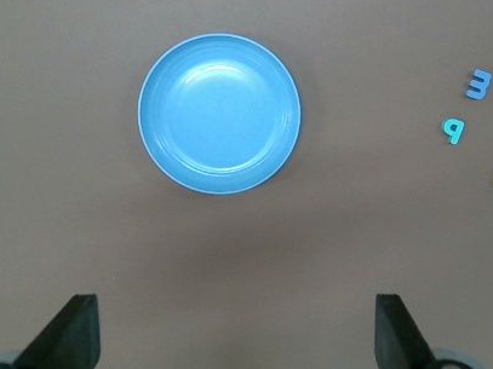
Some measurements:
> Let me know the depth of the blue plate located at (219, 110). Answer in centimeters.
about 58.8 cm
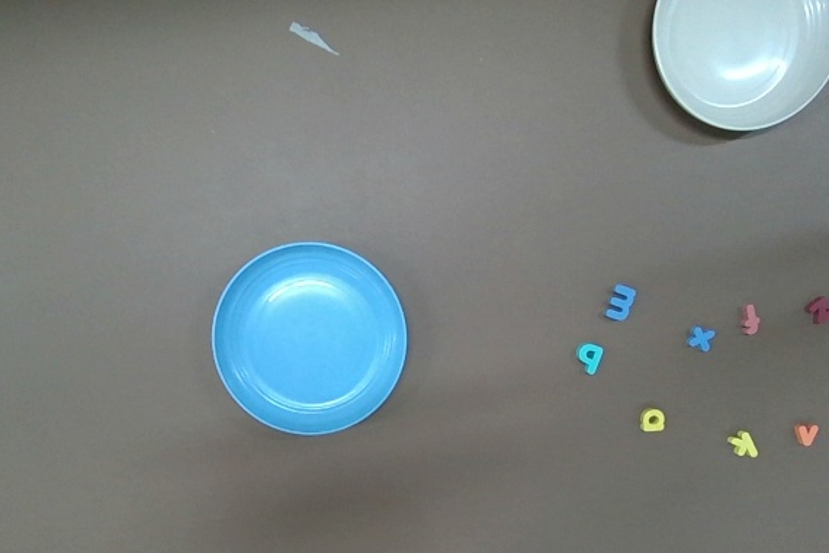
> Let me know the depth of the blue plate located at (308, 322). Answer in centimeters.
about 58.7 cm
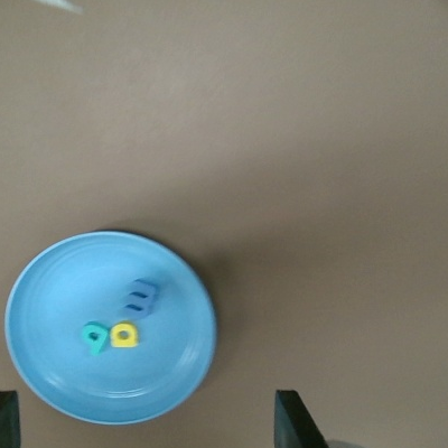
> Let me know the depth of the blue plate located at (78, 283). Answer in centimeters.
about 41.7 cm
